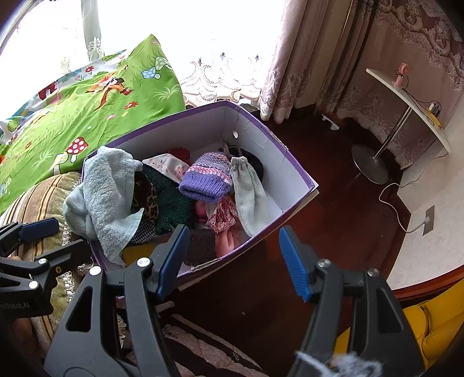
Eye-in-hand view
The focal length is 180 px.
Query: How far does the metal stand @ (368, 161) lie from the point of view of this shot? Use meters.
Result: 1.14 meters.
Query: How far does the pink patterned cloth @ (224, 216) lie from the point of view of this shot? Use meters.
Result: 0.26 meters.
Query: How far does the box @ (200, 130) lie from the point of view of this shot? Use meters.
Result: 0.36 meters.
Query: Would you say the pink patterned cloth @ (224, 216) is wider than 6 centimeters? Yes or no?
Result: No.
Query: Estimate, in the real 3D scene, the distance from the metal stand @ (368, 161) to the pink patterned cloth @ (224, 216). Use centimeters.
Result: 141 centimeters.
